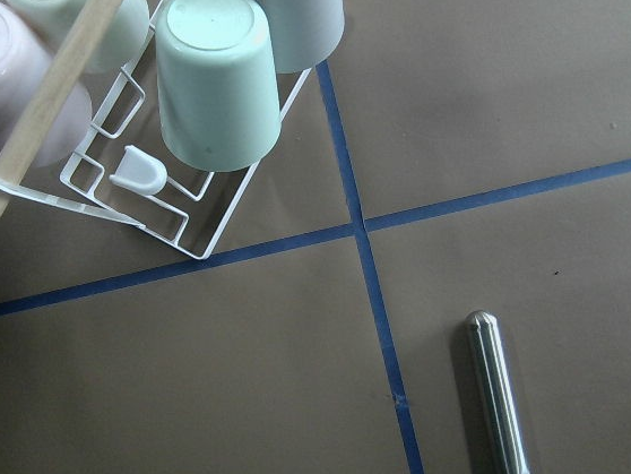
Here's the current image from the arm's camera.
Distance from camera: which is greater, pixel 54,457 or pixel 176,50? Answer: pixel 54,457
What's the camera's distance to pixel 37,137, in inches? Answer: 9.6
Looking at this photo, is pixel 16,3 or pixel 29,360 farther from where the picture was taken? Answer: pixel 29,360
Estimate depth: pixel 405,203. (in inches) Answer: 16.0
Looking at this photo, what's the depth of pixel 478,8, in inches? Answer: 16.3
